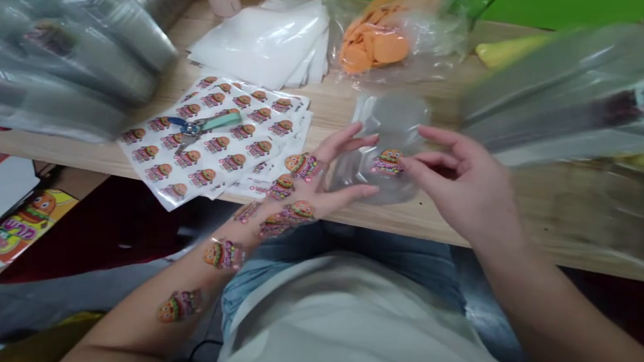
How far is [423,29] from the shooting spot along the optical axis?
13.10 inches

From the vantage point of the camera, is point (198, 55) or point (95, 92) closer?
point (95, 92)

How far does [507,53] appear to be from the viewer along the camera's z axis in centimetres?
41.2

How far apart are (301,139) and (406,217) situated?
0.21 m

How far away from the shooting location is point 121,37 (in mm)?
290

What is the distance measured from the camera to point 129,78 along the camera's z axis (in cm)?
33.5

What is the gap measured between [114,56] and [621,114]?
56.8 cm

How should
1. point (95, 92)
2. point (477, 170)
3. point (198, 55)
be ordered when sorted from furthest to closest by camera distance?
point (198, 55) → point (95, 92) → point (477, 170)

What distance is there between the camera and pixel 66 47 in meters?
0.24

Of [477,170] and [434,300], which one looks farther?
[434,300]

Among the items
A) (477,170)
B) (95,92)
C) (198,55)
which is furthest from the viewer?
(198,55)

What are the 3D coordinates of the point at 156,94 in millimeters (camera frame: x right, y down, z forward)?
(-282, -192, 392)

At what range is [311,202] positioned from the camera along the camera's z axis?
25.6 cm

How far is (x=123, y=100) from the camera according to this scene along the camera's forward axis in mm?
349

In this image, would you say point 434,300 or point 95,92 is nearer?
point 95,92

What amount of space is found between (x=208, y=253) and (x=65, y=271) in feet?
2.62

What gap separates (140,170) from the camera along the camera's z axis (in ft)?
1.22

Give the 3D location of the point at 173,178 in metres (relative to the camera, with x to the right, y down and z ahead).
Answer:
(-0.217, -0.004, 0.372)

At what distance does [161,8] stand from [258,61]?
223mm

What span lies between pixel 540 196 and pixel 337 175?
0.33m

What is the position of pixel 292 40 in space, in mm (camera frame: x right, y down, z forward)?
(-49, -324, 397)

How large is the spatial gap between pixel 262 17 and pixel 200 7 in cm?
14.3

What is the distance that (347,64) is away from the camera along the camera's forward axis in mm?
411
